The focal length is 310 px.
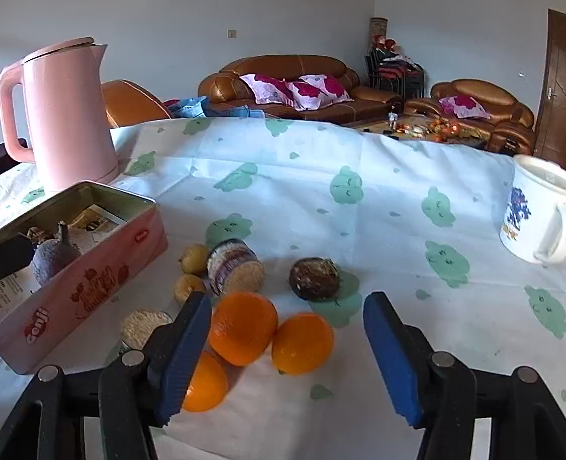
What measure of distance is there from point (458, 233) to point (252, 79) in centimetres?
250.8

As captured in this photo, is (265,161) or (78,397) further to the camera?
(265,161)

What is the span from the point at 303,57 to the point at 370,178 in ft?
10.308

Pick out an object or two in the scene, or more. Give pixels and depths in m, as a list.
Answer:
- pink kettle (66, 112): 0.329 m
- tablecloth (383, 198): 0.375 m
- dark brown fruit (315, 278): 0.228 m
- purple round root (54, 256): 0.203 m
- white mug (539, 213): 0.234 m
- pink tin box (81, 298): 0.201 m

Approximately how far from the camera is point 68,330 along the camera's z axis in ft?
0.625

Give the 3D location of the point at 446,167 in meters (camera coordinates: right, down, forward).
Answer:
(0.220, -0.083, 0.368)

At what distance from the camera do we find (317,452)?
13.5 cm

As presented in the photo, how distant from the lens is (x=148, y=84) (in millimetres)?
2225

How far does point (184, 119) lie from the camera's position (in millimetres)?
484

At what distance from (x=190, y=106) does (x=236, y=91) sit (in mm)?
1142

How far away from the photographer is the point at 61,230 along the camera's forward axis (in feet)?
0.693

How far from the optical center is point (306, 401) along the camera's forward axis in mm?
163

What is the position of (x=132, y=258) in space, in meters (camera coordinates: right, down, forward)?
(-0.132, 0.026, 0.248)

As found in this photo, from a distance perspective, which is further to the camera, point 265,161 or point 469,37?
point 469,37

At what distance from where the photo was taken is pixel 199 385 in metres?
0.147

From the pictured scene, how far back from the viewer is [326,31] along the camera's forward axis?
3.269 m

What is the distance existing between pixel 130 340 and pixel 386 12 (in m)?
4.948

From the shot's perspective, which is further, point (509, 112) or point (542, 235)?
point (509, 112)
